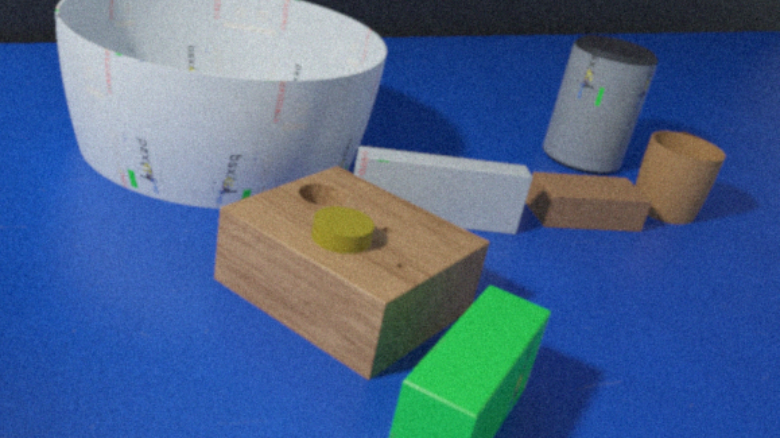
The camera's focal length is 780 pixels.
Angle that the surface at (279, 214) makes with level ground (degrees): 0
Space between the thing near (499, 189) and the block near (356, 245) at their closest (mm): 29
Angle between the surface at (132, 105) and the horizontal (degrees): 84
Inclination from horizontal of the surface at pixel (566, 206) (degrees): 90
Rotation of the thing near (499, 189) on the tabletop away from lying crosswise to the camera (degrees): 7
